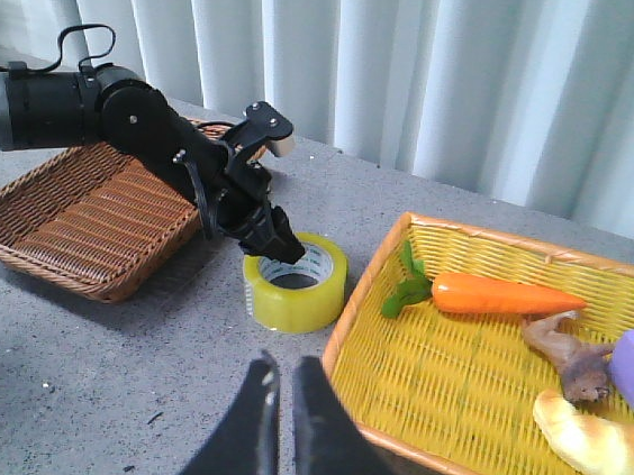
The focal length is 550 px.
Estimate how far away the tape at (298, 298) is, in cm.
56.7
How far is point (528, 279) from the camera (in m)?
0.568
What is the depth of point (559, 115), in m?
0.656
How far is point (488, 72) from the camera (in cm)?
70.1
